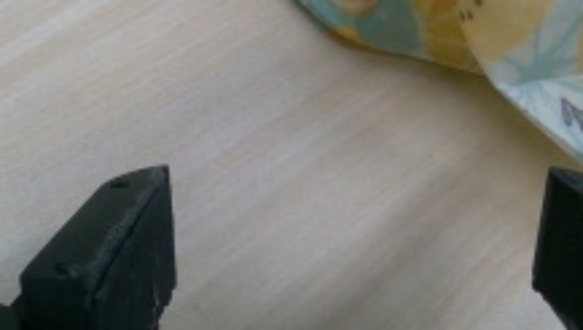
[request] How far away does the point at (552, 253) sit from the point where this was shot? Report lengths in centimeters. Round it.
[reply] Estimated at 9 centimeters.
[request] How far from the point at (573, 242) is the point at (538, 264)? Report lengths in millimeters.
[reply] Roughly 10 millimeters in a straight line.
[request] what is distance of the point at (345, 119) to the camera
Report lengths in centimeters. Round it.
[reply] Around 15 centimeters.
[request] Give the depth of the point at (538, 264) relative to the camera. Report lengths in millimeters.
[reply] Somewhere near 97 millimeters.
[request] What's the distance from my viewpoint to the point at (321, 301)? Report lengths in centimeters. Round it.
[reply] Roughly 13 centimeters from the viewpoint.
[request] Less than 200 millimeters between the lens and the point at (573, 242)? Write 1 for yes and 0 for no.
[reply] 1
